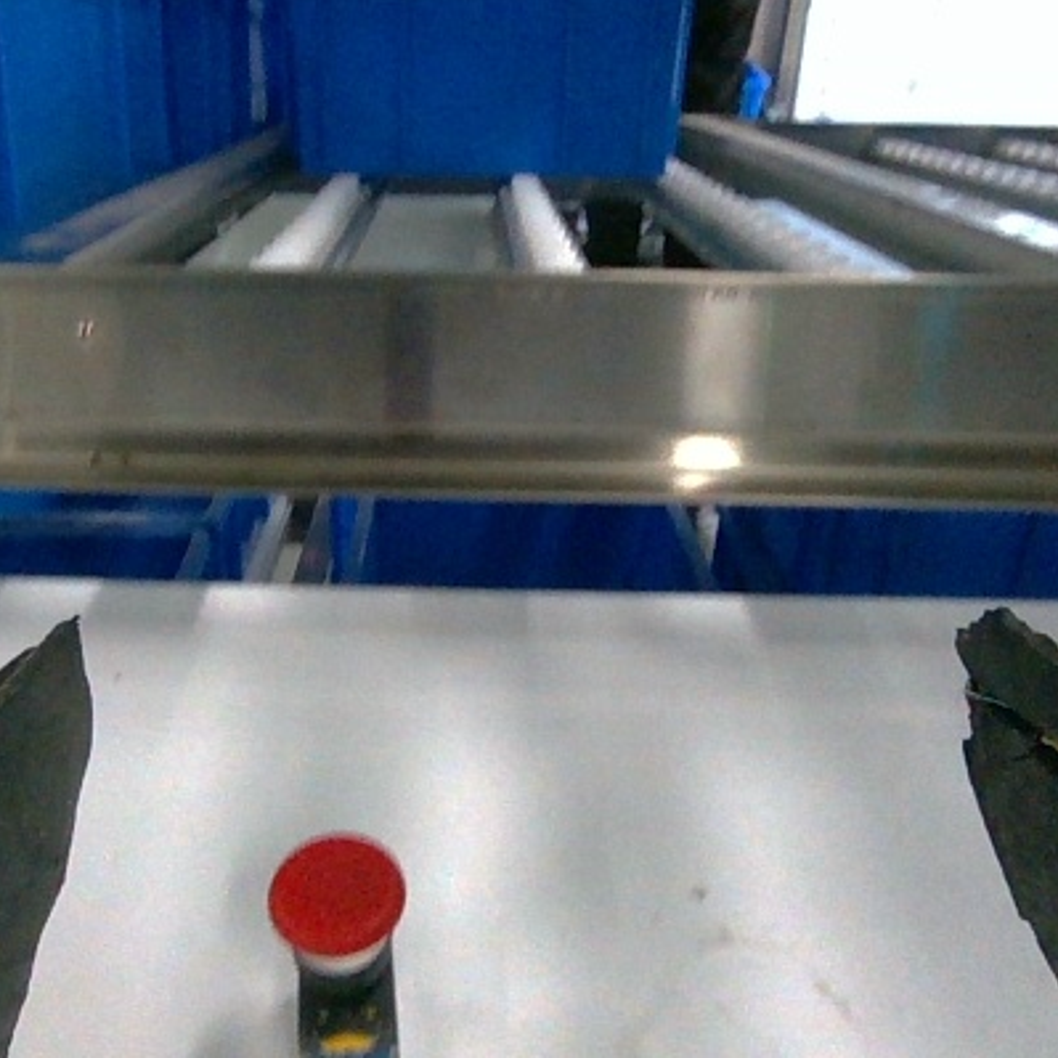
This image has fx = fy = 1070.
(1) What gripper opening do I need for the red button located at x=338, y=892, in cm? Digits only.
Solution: 3.7
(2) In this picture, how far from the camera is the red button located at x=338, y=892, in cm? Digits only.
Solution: 29.8
